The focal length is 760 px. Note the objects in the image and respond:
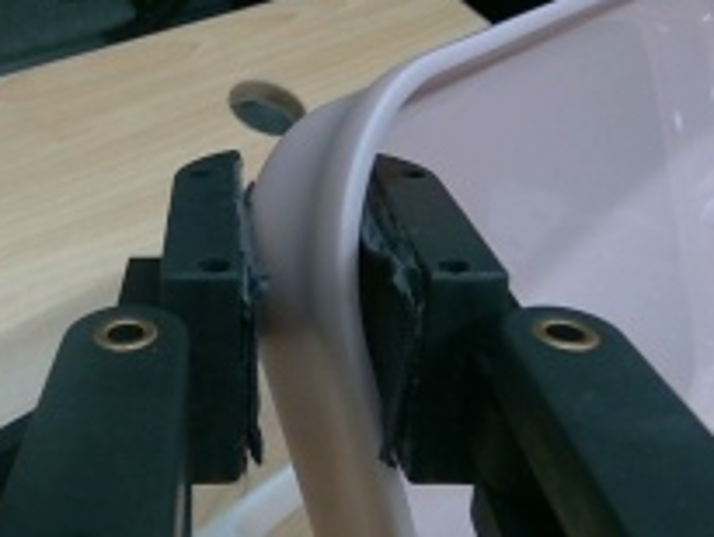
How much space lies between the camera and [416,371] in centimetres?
8.7

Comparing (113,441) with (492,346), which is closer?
(113,441)

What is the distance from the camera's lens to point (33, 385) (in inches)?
11.46

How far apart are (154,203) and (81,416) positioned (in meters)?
0.324

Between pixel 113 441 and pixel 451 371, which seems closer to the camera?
pixel 113 441

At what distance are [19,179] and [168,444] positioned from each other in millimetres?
330

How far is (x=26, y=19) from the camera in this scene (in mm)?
1385

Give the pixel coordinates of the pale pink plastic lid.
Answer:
[625, 245]

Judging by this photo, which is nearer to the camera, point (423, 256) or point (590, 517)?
point (590, 517)

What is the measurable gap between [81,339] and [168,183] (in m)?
0.324

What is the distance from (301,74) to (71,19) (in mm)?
1155

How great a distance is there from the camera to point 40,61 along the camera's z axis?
4.382 feet

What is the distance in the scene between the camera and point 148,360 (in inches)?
2.76

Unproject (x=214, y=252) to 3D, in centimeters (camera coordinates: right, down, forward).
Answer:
(-1.7, -0.2, 8.6)

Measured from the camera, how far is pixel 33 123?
14.70 inches

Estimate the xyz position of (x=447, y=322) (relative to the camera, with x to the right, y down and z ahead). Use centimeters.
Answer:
(0.9, 0.6, 8.4)

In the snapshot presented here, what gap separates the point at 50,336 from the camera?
30.7 centimetres

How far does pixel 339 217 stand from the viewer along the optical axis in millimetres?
97
